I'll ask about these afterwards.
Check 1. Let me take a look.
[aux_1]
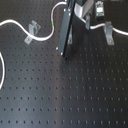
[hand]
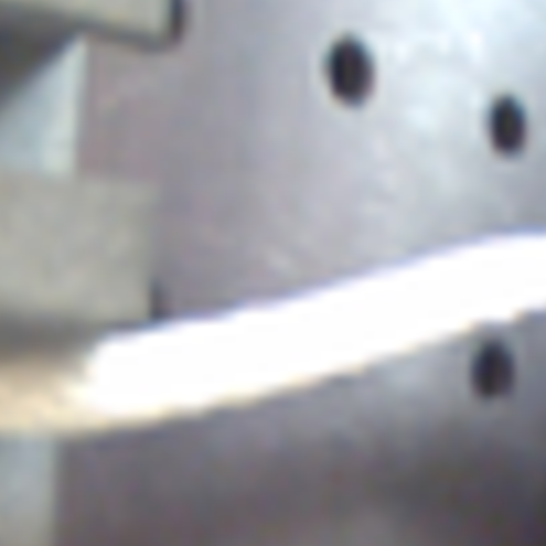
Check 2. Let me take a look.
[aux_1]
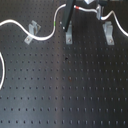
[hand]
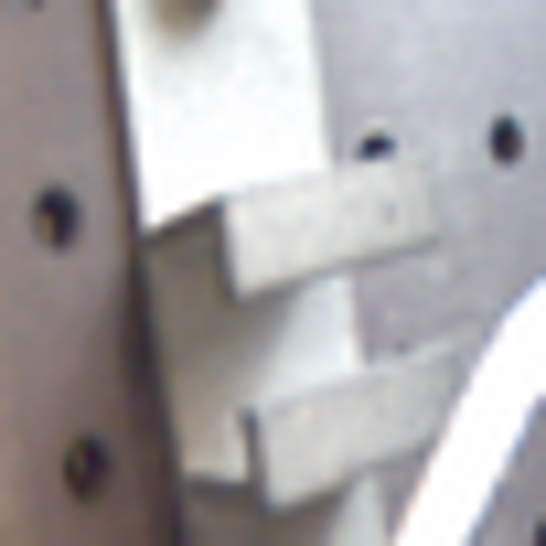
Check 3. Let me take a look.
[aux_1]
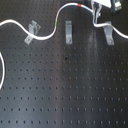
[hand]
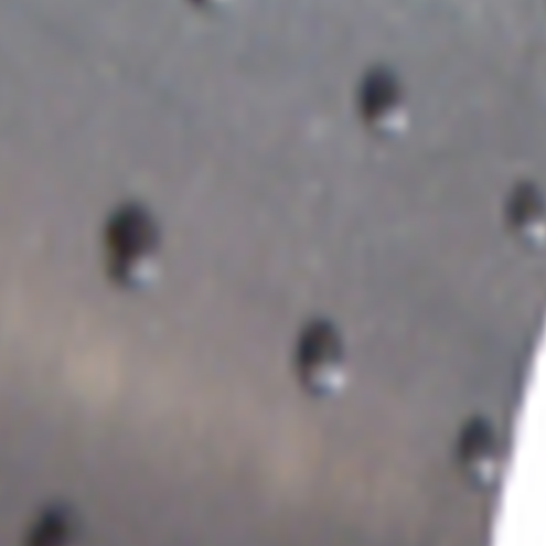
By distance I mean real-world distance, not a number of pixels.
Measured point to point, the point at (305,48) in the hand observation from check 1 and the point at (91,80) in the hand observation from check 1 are 2.6 cm apart.
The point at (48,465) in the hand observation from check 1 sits 11.1 cm from the camera.
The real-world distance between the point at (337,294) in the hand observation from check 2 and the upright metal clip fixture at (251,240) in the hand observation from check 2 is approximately 3.5 cm.
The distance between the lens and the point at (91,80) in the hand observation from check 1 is 11.8 cm.
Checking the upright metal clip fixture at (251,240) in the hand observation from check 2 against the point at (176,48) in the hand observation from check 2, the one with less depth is the upright metal clip fixture at (251,240) in the hand observation from check 2.
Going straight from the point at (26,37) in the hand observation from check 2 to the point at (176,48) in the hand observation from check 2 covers 2.0 cm.
